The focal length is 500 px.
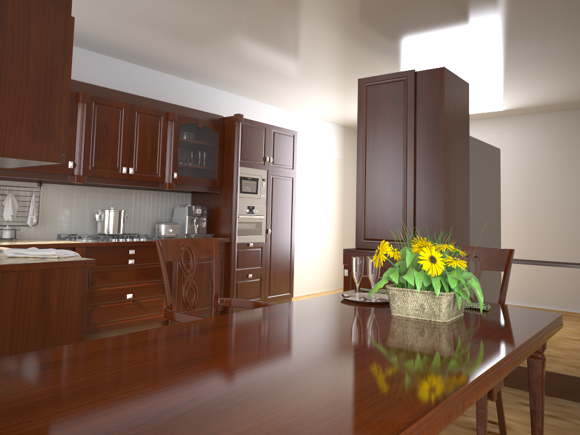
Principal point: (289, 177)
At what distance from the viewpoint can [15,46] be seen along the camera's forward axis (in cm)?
215

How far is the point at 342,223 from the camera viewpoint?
760 centimetres

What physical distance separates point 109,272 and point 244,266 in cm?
152

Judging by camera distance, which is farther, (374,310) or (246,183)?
(246,183)

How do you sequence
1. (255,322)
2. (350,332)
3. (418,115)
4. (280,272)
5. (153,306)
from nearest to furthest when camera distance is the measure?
(350,332), (255,322), (418,115), (153,306), (280,272)

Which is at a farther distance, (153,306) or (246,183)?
(246,183)

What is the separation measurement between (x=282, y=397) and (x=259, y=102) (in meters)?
5.53

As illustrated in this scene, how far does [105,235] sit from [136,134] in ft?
3.22

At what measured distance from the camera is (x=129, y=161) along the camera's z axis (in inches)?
163

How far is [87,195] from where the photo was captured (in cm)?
434

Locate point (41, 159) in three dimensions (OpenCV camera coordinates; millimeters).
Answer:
(-1104, -80, 2221)

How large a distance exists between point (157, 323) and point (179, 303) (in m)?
0.25

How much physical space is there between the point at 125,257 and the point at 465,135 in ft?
9.50

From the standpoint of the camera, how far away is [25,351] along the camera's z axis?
2.13 metres

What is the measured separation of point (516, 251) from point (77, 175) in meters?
5.35

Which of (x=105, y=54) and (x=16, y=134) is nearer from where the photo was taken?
(x=16, y=134)

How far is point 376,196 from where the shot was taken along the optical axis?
3.98 meters

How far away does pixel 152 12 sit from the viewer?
351 cm

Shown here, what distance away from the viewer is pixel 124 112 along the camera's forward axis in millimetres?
4120

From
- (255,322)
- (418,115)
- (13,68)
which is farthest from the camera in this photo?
(418,115)

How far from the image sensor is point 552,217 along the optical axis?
6.23 metres

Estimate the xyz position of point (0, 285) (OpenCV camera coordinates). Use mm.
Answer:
(-1188, 445, 2056)

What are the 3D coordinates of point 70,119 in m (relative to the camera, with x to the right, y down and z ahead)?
(-1.64, -0.43, 3.75)
